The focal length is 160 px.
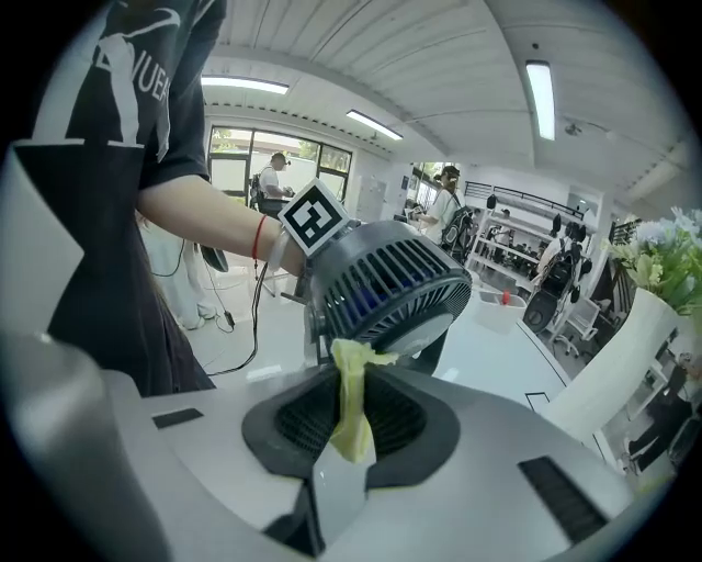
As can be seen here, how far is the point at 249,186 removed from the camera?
10.433ft

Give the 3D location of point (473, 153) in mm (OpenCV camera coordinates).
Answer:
(2508, -2751, 2536)

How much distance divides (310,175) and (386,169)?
223.9 cm

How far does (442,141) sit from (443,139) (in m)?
0.07

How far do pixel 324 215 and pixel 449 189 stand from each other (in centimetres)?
182.9

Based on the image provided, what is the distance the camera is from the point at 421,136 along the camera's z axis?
97.12 inches

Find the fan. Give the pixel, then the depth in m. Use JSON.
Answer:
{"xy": [387, 288], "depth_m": 0.098}

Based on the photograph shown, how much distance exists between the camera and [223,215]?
16.0 cm

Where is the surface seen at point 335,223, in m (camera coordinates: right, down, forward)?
(-0.020, -0.062, 0.166)

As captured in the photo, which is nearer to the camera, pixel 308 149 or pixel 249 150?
pixel 249 150

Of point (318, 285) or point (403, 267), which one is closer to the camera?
point (403, 267)

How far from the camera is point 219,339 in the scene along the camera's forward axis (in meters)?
1.24

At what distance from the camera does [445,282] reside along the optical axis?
99 mm

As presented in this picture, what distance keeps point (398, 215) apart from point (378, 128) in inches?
120.99

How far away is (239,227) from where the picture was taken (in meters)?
0.17

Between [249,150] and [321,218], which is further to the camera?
[249,150]

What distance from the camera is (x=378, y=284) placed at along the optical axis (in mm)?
102

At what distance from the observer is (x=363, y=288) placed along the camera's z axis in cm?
10.5
